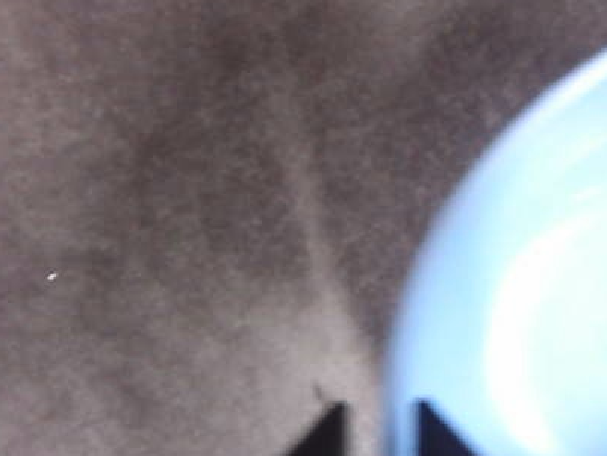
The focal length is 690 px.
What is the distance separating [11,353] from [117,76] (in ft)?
0.21

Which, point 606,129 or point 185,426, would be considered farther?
point 185,426

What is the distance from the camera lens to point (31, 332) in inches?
6.15

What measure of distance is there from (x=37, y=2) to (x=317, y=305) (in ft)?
0.28

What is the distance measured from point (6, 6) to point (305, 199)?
0.236 ft

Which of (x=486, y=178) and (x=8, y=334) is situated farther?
(x=8, y=334)

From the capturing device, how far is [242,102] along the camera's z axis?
0.15 m

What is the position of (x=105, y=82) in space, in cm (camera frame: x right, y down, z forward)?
(-4.1, -3.1, 15.3)

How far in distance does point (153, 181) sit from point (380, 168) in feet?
0.16

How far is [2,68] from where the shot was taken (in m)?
0.15

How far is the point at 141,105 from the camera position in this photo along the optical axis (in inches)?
6.04

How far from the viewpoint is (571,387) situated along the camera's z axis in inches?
5.83

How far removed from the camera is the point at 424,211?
0.514 feet

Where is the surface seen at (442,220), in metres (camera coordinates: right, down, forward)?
(0.032, -0.002, 0.154)

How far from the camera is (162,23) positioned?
0.15 m

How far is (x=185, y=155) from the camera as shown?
0.507 feet

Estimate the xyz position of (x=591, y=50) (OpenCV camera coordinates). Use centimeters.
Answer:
(6.6, -4.1, 15.4)

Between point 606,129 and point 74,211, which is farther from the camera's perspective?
point 74,211

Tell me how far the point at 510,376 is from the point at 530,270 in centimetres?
2.4

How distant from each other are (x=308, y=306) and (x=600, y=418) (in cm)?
7.1

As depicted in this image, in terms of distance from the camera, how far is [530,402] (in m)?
0.15
